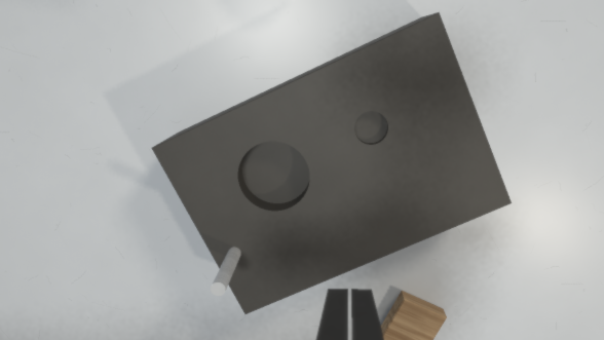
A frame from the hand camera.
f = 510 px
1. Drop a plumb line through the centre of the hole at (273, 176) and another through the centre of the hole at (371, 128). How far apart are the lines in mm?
roughly 61 millimeters
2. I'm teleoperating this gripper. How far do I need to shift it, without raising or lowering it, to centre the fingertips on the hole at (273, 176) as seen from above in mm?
roughly 39 millimeters
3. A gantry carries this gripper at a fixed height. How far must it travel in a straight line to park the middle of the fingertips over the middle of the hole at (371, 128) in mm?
roughly 37 millimeters
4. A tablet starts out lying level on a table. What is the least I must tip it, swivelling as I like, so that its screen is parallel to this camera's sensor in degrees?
roughly 14°
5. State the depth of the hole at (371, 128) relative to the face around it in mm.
roughly 5 millimeters
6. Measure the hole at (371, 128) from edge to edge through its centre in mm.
roughly 19 millimeters
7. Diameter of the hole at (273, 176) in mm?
roughly 41 millimeters
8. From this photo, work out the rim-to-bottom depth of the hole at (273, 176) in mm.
roughly 14 millimeters
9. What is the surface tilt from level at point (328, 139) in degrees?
roughly 0°
